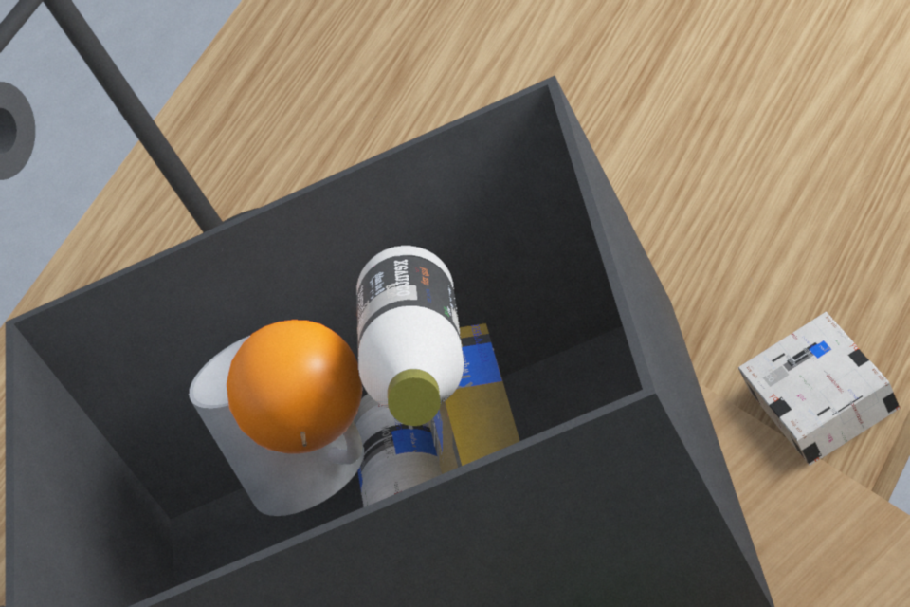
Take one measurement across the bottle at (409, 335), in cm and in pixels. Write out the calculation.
Physical size: about 6.0 cm
Opposite edges: (357, 338), (459, 334)
Size in the image = sqrt((459 - 357)^2 + (338 - 334)^2) = 102 px
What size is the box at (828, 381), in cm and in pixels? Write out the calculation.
Physical size: about 7.1 cm
Opposite edges: (772, 417), (866, 357)
Size in the image = sqrt((866 - 772)^2 + (417 - 357)^2) = 112 px
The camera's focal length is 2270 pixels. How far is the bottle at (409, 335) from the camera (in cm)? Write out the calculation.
Depth = focal length * physical size / size in the image = 2270 * 6.0 / 102 = 133.5 cm
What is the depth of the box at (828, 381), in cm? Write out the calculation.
Depth = focal length * physical size / size in the image = 2270 * 7.1 / 112 = 143.9 cm
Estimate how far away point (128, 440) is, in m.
1.587
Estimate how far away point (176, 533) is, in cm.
163.0
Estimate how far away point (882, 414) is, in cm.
143.4
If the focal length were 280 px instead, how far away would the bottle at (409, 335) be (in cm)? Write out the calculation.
Depth = focal length * physical size / size in the image = 280 * 6.0 / 102 = 16.5 cm
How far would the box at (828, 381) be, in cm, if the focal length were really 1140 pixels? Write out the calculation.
Depth = focal length * physical size / size in the image = 1140 * 7.1 / 112 = 72.3 cm
